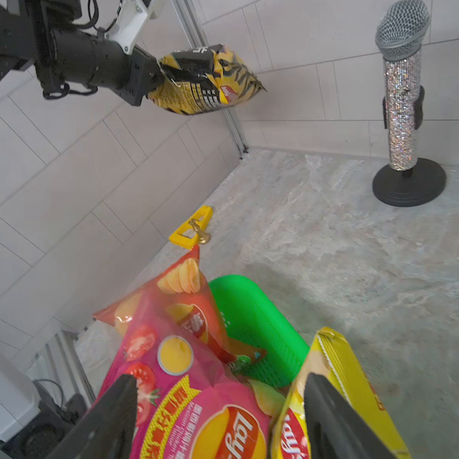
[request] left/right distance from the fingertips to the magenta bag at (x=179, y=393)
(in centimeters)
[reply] left 4.4 cm
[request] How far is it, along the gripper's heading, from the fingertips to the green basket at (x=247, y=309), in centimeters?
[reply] 27.4 cm
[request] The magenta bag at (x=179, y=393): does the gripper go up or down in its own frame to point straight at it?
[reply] down
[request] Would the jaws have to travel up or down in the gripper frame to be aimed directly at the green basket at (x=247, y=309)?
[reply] down
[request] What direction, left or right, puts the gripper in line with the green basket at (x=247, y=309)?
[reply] right
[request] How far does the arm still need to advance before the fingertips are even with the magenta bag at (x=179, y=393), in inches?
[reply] 4.8 in
